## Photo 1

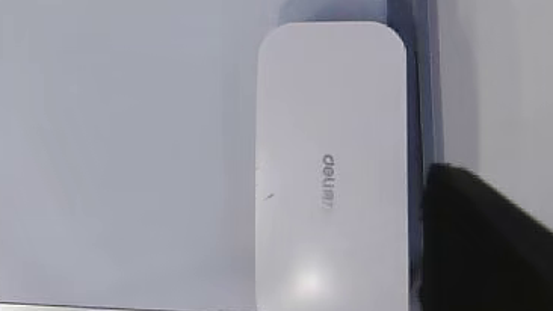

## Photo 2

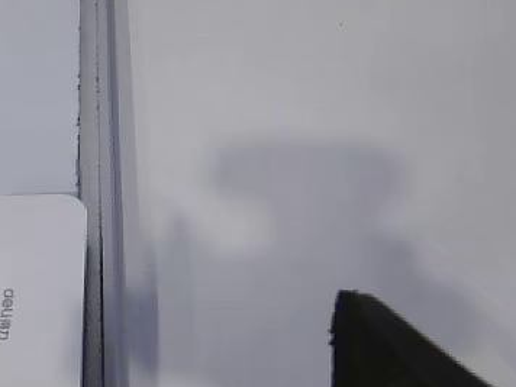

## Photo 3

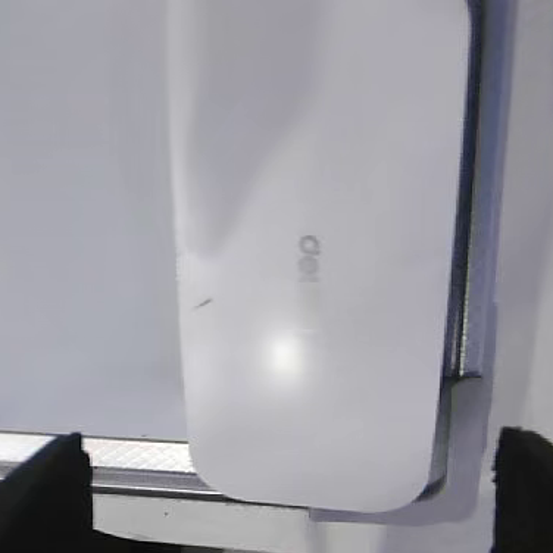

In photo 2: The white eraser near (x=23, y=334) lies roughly 17 cm from the fingertips.
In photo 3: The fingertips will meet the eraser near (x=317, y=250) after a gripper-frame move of 1 cm to the right, 2 cm up and 5 cm forward.
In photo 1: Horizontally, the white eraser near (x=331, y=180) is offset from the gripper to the right.
